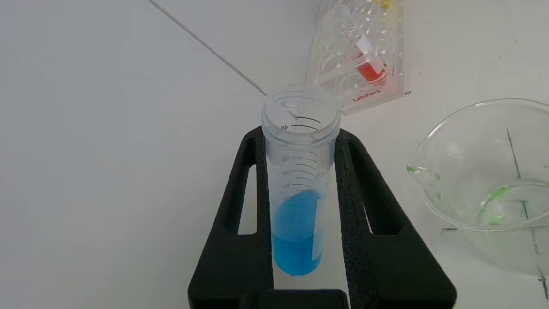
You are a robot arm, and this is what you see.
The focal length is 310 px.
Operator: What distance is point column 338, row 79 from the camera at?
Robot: approximately 0.381 m
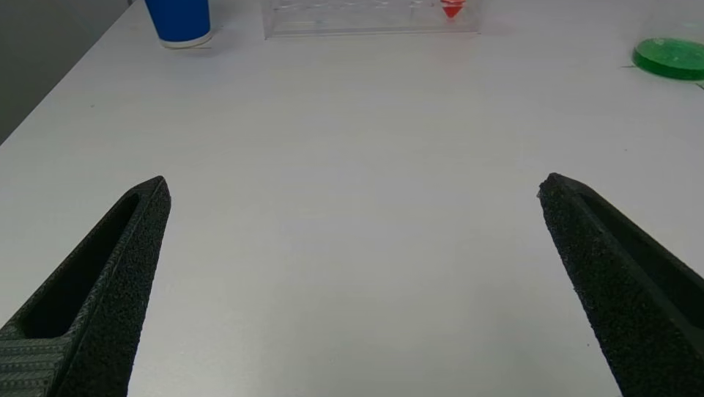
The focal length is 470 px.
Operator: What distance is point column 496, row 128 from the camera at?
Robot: approximately 0.383 m
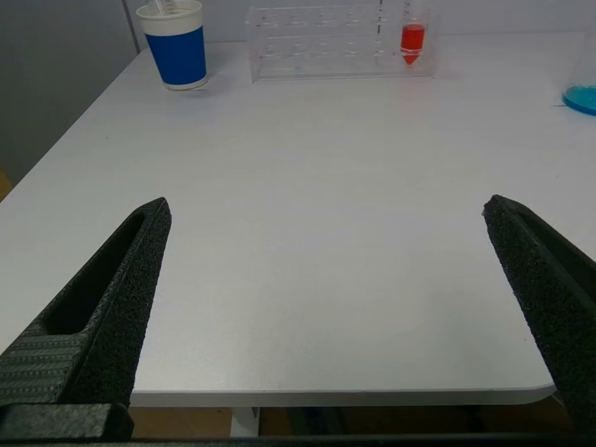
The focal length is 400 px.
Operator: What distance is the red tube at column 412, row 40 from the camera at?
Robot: approximately 0.499 m
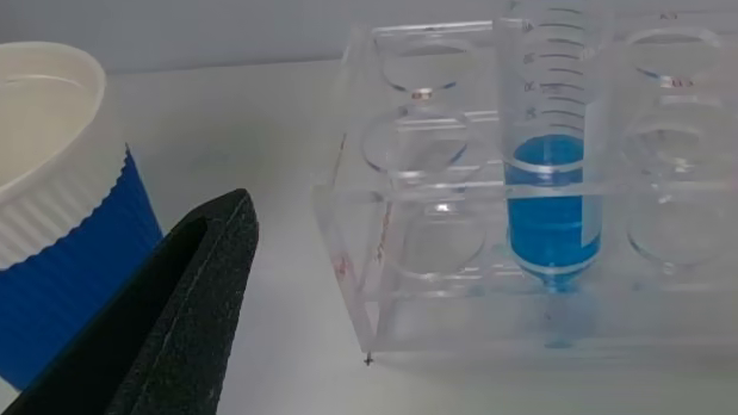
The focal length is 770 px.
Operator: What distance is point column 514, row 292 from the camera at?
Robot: approximately 0.270 m
